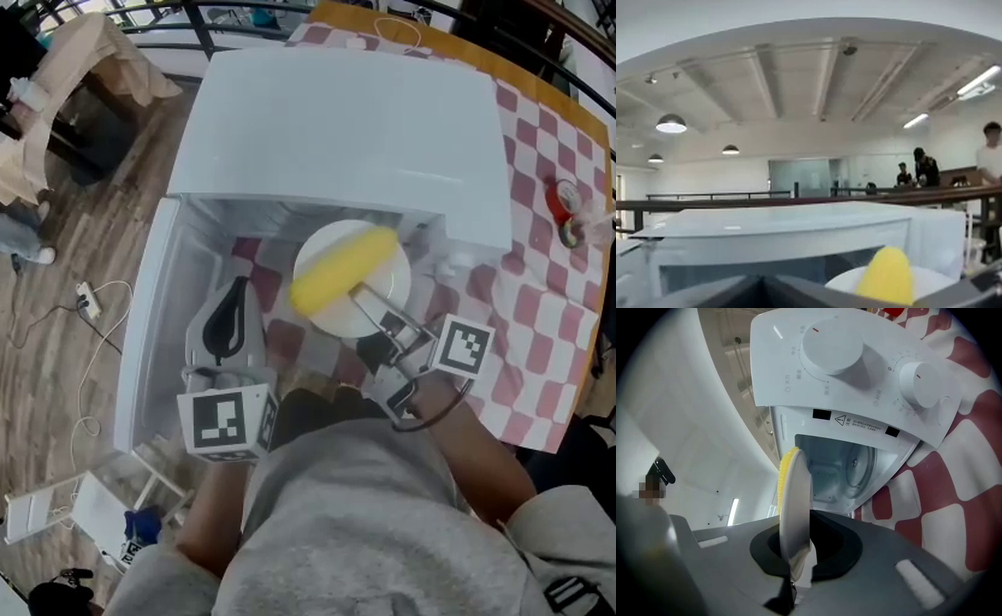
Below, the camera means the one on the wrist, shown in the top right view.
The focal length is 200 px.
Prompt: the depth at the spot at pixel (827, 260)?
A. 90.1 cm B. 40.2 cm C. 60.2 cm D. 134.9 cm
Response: B

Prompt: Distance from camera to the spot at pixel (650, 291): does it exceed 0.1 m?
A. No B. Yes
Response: B

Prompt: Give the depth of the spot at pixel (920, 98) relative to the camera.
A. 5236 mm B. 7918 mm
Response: A

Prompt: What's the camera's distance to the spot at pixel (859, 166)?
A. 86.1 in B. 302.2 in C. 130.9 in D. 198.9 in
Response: D

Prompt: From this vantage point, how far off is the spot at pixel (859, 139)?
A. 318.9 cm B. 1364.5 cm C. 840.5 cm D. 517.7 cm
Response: D

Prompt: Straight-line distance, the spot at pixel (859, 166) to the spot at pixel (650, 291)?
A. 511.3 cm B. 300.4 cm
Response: A

